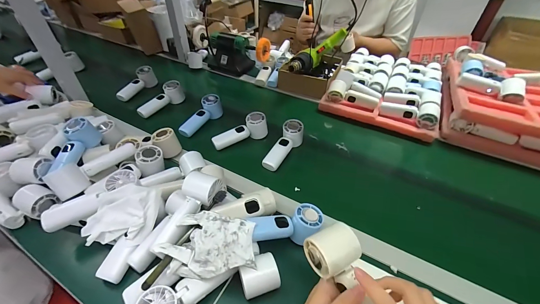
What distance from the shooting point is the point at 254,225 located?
0.400 metres

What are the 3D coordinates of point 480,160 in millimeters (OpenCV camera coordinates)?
(567, 22, 664)

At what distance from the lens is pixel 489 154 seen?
649 mm

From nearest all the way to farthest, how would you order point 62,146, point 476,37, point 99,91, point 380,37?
point 62,146 → point 99,91 → point 380,37 → point 476,37

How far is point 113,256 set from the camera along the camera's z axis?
0.409 metres

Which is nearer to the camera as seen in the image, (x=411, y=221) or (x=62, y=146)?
(x=62, y=146)

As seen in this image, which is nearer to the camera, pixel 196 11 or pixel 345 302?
pixel 345 302

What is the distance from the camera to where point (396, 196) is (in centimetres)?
63.4

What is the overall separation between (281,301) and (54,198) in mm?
462

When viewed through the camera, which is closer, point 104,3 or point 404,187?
point 404,187

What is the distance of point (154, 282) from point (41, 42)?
2.148 feet

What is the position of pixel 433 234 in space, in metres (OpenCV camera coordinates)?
(0.385, 0.195, 0.580)

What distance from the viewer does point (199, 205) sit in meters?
0.426

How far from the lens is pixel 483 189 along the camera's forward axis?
68.2 cm

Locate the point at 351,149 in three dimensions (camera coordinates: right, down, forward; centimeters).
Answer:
(26.7, -0.8, 80.3)

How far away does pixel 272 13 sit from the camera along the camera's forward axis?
92.39 inches

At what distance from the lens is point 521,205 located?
66.5 centimetres

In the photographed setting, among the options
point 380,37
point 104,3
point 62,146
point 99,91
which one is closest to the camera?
point 62,146

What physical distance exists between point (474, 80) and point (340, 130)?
37.4cm

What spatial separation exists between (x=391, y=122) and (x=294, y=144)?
29.1 centimetres

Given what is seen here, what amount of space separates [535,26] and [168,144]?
2.202 m

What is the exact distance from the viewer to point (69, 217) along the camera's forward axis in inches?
16.65

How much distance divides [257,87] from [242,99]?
0.327 feet
